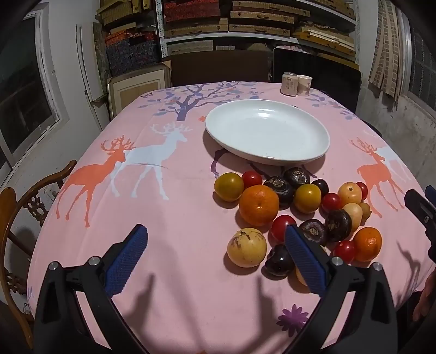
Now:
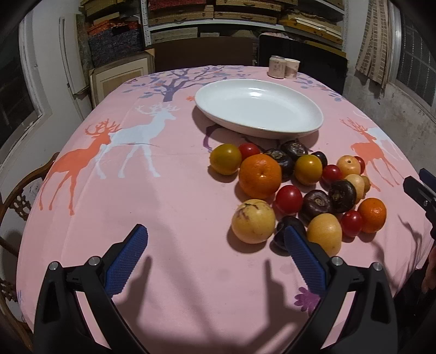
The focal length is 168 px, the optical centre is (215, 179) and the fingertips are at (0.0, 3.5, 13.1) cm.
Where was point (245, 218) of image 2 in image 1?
[238, 246]
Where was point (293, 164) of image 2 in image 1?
[294, 193]
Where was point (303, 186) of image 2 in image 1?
[302, 214]
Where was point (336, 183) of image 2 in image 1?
[333, 213]
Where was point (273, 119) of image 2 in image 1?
[281, 143]
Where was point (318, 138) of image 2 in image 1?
[324, 162]
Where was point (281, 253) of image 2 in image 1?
[271, 277]
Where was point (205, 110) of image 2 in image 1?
[213, 136]
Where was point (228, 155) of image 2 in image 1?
[230, 184]
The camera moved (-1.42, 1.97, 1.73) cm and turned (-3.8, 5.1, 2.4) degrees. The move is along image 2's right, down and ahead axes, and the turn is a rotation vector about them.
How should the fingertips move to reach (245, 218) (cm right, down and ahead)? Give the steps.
Same point in image 1: (238, 246)
Lens distortion: small
With the camera's turn undone = (238, 246) rotated by (3.8, -5.1, -2.4) degrees = (225, 232)
Shift in x = 225 - 245 = -20 px
Pixels from centre = 225 - 215 = 10 px
Depth = (focal length * move right - pixels from centre * move ahead) / shift = (168 * (-1.42) - 10 * 1.73) / (-20) = (-238.56 - 17.3) / (-20) = -255.86 / (-20) = 12.8 cm
Right of the camera ~ 2.4 cm
Down from the camera ~ 3.1 cm
From the fingertips = (right, down, depth) - fingertips = (2.4, 3.1, 12.8) - (0.0, 3.5, 13.1) = (2.4, -0.4, -0.3) cm
Is that point where the fingertips would close? maybe
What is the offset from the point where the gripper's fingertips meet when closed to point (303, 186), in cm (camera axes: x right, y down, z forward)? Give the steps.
Same point in image 1: (302, 214)
Lens distortion: large, but it mostly cancels out here
With the camera's turn undone = (302, 214) rotated by (3.8, -5.1, -2.4) degrees = (284, 198)
Shift in x = 284 - 303 = -19 px
Pixels from centre = 284 - 215 = 69 px
Depth = (focal length * move right - pixels from centre * move ahead) / shift = (168 * (-1.42) - 69 * 1.73) / (-19) = (-238.56 - 119.37) / (-19) = -357.93 / (-19) = 18.8 cm
Right of the camera ~ 11.0 cm
Down from the camera ~ 0.9 cm
From the fingertips = (right, down, depth) - fingertips = (11.0, 0.9, 18.8) - (0.0, 3.5, 13.1) = (11.0, -2.6, 5.7) cm
Is that point where the fingertips would close? no
